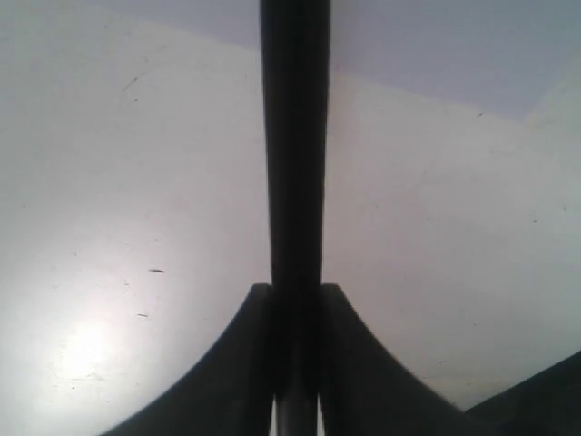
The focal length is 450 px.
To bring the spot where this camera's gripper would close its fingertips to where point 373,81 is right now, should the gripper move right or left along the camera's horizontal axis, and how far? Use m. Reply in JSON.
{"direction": "right", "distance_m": 0.023}

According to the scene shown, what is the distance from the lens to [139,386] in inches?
11.26

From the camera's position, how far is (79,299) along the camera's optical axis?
219 millimetres

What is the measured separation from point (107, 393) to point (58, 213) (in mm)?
171

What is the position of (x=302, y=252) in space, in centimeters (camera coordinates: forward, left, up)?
(10.6, -0.3, -1.3)

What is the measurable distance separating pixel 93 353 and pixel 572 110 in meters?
0.259

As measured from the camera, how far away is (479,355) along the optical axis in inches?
9.30

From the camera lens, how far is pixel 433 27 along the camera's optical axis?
0.118 metres

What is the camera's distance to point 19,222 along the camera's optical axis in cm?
18.2

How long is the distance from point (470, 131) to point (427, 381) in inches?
7.01

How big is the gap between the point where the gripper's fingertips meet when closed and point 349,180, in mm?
56

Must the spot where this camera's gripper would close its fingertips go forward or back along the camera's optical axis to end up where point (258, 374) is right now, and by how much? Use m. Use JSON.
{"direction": "back", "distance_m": 0.042}

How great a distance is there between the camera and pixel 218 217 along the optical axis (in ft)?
0.571

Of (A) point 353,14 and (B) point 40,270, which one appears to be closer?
(A) point 353,14

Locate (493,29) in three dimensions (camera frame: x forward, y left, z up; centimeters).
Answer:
(11.7, -5.3, 4.4)

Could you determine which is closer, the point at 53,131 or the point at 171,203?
the point at 53,131

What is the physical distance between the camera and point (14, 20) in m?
0.124

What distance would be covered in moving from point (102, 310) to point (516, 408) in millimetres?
235

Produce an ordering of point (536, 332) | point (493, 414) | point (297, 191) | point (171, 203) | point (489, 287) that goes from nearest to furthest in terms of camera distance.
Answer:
point (297, 191), point (171, 203), point (489, 287), point (536, 332), point (493, 414)

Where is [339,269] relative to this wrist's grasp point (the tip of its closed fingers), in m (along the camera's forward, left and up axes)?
(0.072, -0.020, 0.001)

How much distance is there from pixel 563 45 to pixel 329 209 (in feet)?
0.284

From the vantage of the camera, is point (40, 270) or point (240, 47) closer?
point (240, 47)

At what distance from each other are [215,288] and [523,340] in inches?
6.02

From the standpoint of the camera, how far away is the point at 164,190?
165 mm

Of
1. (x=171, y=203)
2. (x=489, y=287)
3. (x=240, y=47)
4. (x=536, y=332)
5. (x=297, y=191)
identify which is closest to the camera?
(x=297, y=191)

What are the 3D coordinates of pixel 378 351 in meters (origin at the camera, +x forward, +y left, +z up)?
(0.084, -0.017, -0.029)

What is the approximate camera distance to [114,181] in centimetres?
16.4
